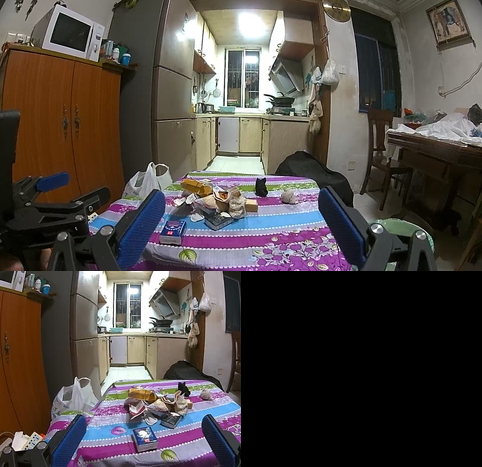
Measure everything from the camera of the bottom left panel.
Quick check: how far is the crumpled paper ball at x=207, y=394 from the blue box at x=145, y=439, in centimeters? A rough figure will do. 37
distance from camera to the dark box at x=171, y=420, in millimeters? 400
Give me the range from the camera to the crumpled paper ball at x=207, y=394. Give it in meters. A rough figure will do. 0.52
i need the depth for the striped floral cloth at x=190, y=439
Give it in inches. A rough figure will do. 13
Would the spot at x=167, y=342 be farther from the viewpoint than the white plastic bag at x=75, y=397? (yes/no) yes
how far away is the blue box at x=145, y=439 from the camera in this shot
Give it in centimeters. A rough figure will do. 33
